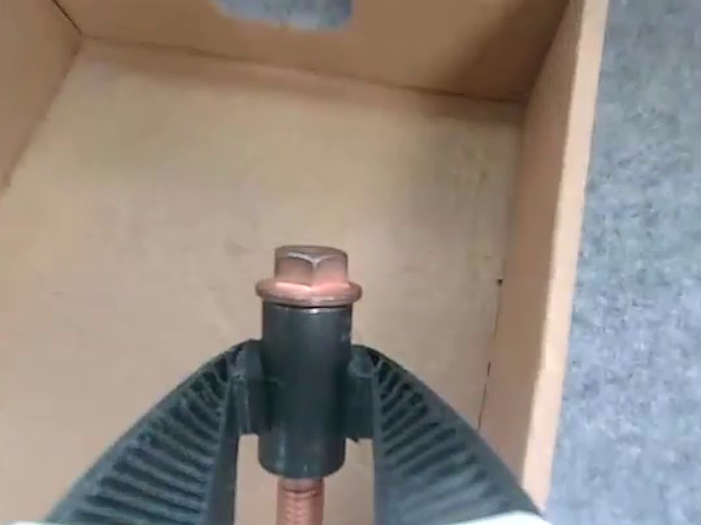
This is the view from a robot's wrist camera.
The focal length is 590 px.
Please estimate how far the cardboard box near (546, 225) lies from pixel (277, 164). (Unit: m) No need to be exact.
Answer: 0.11 metres
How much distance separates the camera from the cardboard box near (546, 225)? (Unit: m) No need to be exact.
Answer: Close to 0.14 metres.
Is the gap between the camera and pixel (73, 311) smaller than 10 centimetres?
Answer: no
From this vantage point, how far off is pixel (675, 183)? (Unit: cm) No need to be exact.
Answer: 20 centimetres from the camera.
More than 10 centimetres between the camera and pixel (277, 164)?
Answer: yes
